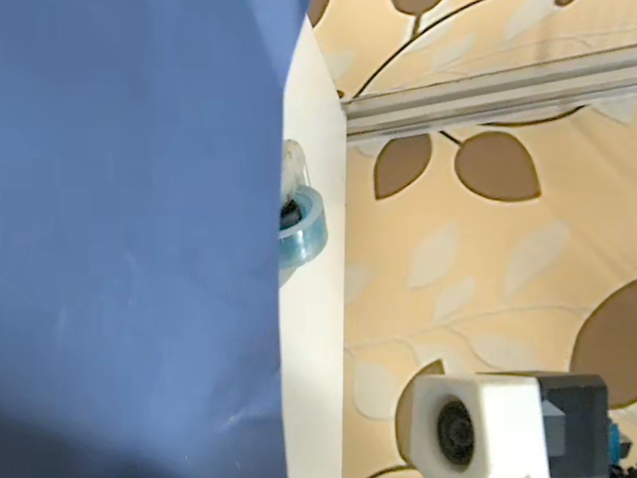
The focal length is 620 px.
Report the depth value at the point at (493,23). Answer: It's 68 centimeters away.
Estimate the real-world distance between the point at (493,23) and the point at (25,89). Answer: About 65 centimeters.
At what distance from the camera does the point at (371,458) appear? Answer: About 67 centimeters.
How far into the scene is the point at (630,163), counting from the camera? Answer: It's roughly 71 centimeters from the lens.
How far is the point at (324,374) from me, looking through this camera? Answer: It's roughly 58 centimeters from the lens.
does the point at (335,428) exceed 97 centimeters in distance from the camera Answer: No
